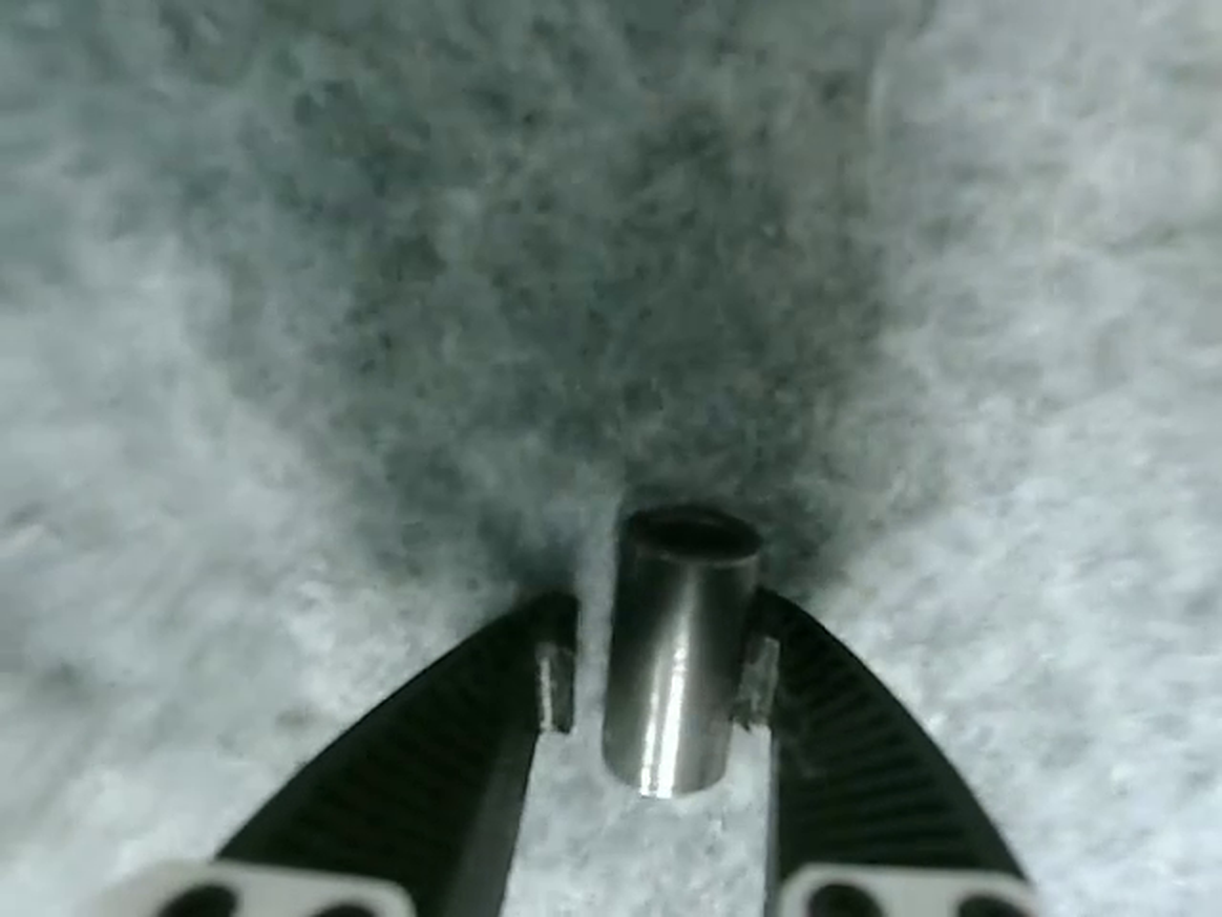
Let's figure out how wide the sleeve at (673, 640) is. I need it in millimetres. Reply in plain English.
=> The sleeve at (673, 640) has a width of 17 millimetres.
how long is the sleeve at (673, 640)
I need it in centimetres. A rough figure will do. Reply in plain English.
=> The estimated length of the sleeve at (673, 640) is 4 centimetres.
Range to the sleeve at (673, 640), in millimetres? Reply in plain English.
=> The depth of the sleeve at (673, 640) is 102 millimetres.
